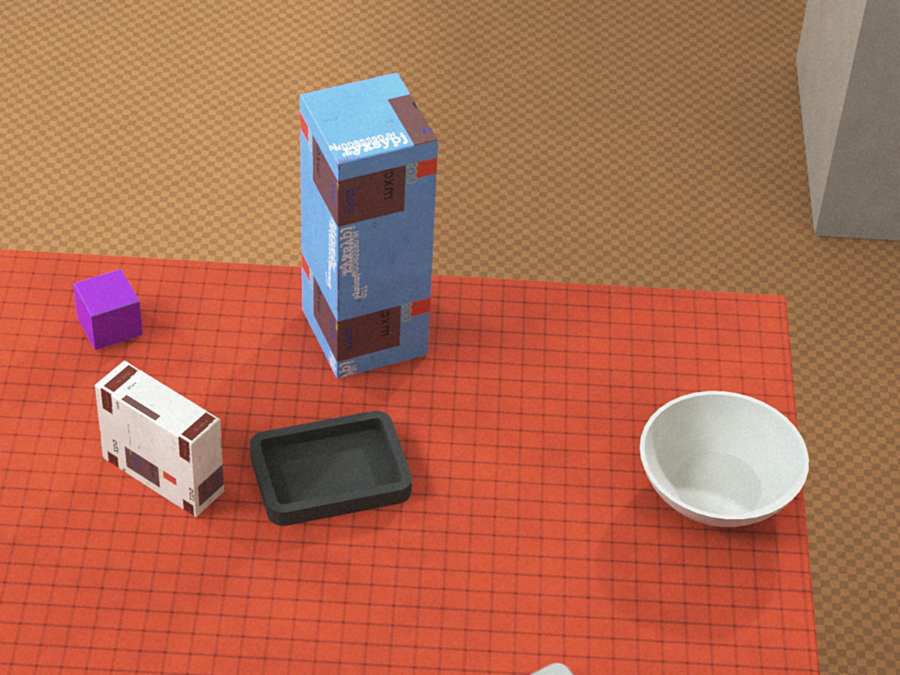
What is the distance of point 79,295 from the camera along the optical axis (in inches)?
61.29

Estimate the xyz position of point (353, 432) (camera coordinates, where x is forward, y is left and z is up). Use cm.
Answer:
(152.0, 6.7, -6.6)

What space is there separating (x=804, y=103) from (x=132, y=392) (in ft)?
5.406

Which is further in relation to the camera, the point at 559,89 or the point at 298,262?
the point at 559,89

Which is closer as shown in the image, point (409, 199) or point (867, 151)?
point (409, 199)

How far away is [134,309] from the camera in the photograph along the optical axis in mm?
1558

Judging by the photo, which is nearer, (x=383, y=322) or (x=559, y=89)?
(x=383, y=322)

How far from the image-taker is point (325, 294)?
1527 millimetres

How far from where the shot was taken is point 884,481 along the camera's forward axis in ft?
8.137

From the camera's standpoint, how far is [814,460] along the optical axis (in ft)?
8.195

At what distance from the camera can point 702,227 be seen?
276.2 cm

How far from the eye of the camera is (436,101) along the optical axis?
291.1 cm

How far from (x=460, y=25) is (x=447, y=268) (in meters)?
0.483

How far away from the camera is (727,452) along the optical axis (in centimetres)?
151.9

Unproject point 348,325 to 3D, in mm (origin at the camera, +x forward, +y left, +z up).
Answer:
(1523, 71, 9)

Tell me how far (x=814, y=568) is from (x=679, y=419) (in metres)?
0.931

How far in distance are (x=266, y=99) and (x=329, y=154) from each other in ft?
4.914
